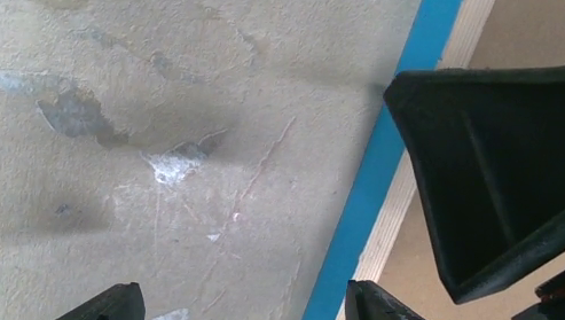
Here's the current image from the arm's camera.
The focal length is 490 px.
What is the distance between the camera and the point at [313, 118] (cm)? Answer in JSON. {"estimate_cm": 18.7}
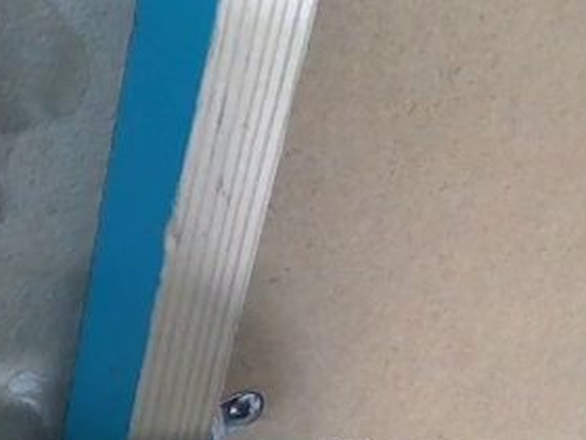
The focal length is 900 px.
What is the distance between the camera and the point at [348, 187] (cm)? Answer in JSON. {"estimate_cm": 15.0}
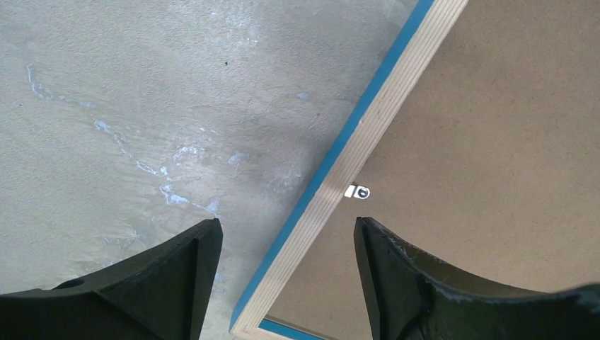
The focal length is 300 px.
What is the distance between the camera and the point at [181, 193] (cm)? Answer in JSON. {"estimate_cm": 18.5}
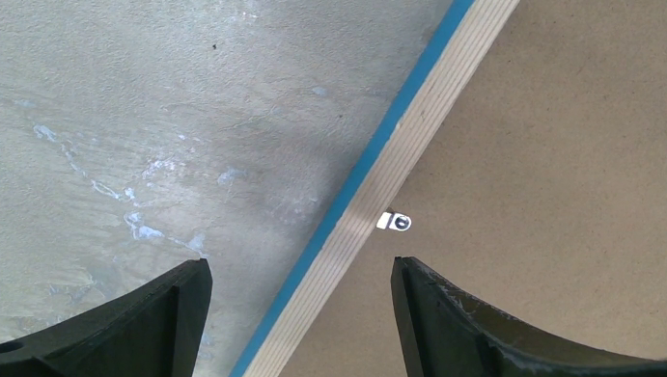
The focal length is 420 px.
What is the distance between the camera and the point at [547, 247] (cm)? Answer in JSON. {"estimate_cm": 20.1}
